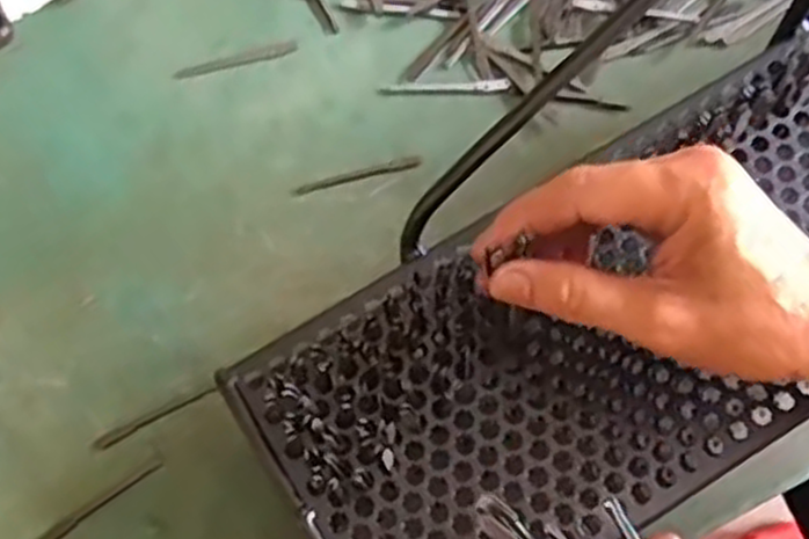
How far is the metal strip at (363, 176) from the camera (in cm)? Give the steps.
Endpoints: (290, 193), (421, 159)
Physical size: about 7.0 cm
Apparent size = sqrt((421 - 290)^2 + (193 - 159)^2) = 135 px
Focal length: about 880 px
Depth = focal length * physical size / apparent size = 880 * 7.0 / 135 = 45.6 cm
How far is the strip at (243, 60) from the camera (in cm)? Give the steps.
Endpoints: (173, 76), (298, 45)
Physical size: about 7.1 cm
Apparent size = sqrt((298 - 173)^2 + (76 - 45)^2) = 129 px
Depth = focal length * physical size / apparent size = 880 * 7.1 / 129 = 48.4 cm
